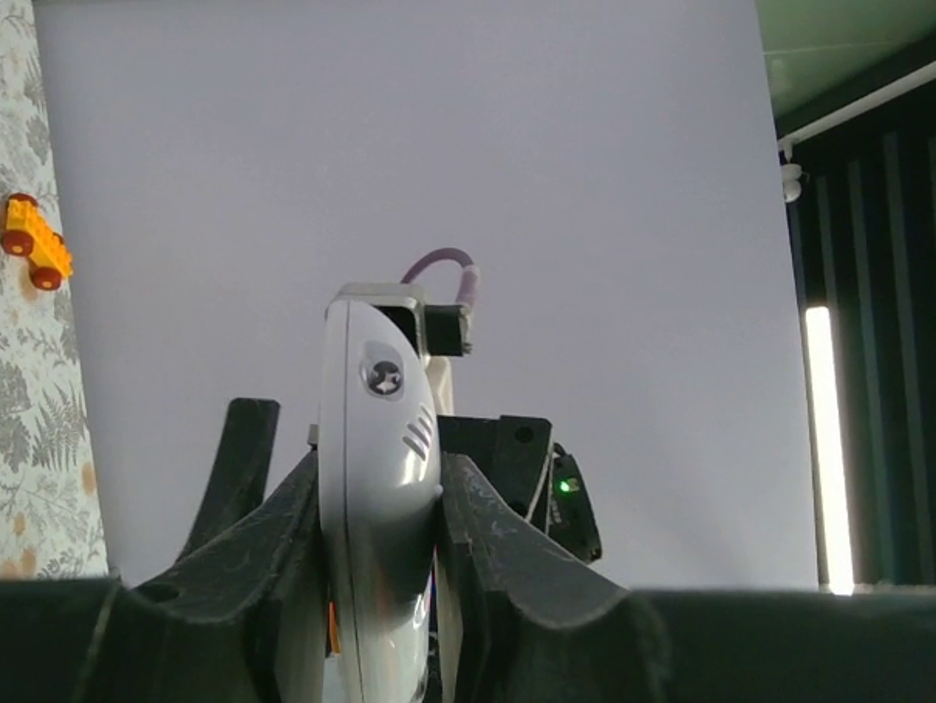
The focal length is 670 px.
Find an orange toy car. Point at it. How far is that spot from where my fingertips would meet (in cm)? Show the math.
Where the fingertips would meet: pixel (391, 462), depth: about 14.9 cm
Orange toy car: pixel (30, 240), depth: about 66.3 cm
Forward = object depth - fingertip depth = 66.3 - 14.9 = 51.4 cm
Right of the fingertips: about -37.0 cm
Down from the fingertips: about -15.7 cm
Distance = sqrt(forward^2 + right^2 + down^2) = sqrt(51.4^2 + (-37.0)^2 + (-15.7)^2) = 65.2 cm
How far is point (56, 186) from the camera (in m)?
0.803
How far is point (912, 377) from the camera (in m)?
1.992
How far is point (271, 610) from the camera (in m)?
0.068
